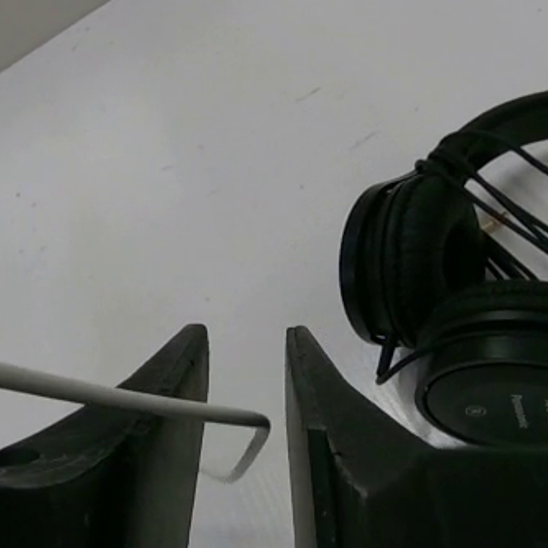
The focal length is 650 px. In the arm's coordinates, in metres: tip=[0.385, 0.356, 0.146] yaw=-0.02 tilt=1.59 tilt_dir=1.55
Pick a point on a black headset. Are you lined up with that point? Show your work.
Black headset: at (530, 361)
Where the gripper would land, going straight down: (384, 517)
Gap right in the picture ≈ 0.062 m
Gap up in the picture ≈ 0.015 m
Picture right, in the arm's axes = (cos(yaw), sin(yaw)) = (cos(-0.02), sin(-0.02)) = (1.000, -0.020)
Picture up, in the arm's axes = (-sin(yaw), cos(yaw)) = (0.020, 1.000)
Move = gap right × picture right + gap up × picture up = 0.062 × (1.000, -0.020) + 0.015 × (0.020, 1.000) = (0.062, 0.014) m
Target = tip + move = (0.385, 0.356) + (0.062, 0.014) = (0.447, 0.370) m
Length of the move = √(0.062² + 0.014²) = 0.064 m
Lined up (within 0.02 m)? 0.064 ≥ 0.02, so no
